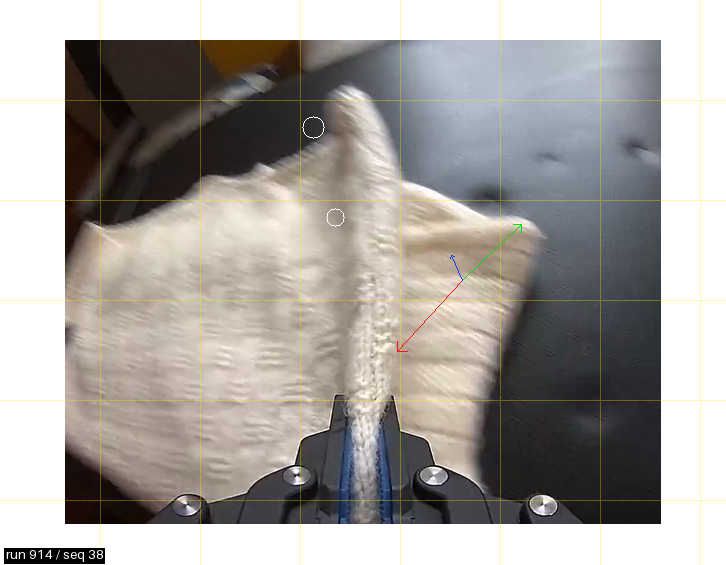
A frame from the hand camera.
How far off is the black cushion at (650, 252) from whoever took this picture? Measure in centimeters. 14.5 cm or so.
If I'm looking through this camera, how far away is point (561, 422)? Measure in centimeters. Estimated at 12.9 cm.
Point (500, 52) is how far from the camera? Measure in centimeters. Estimated at 28.5 cm.
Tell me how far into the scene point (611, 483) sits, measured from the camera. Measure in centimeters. Estimated at 10.5 cm.
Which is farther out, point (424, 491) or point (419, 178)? Point (419, 178) is further away.
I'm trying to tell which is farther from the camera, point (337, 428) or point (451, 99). Point (451, 99) is further away.
